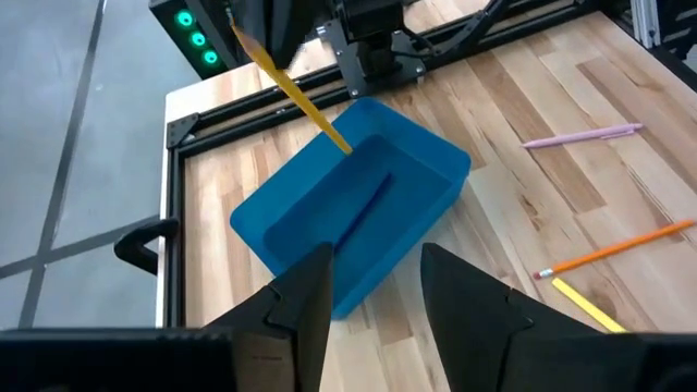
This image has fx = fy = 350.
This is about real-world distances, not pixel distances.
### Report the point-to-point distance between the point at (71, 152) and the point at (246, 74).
~81.2 inches

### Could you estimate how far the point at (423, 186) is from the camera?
~18.7 inches

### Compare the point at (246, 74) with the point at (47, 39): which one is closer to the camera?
the point at (246, 74)

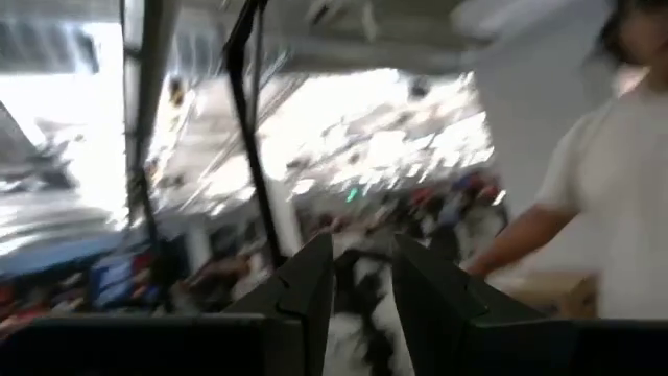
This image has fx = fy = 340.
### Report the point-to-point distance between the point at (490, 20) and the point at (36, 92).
~171.2 inches

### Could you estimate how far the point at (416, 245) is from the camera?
~3.7 inches

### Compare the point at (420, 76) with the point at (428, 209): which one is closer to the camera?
the point at (420, 76)

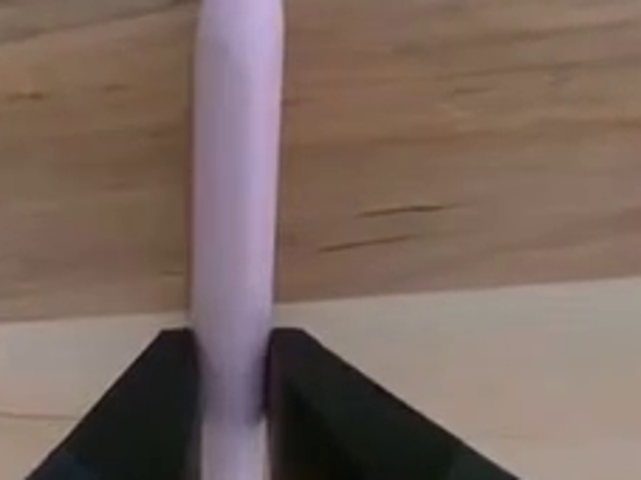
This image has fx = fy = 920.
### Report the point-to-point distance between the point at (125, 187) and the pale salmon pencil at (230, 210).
~0.5 inches

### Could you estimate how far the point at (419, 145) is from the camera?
~4.1 inches

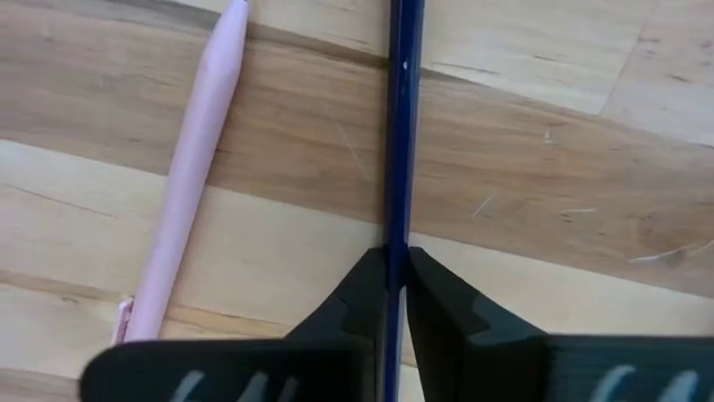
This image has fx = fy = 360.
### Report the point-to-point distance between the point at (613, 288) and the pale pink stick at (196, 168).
~5.5 inches

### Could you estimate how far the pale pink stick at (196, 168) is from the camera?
~3.9 inches

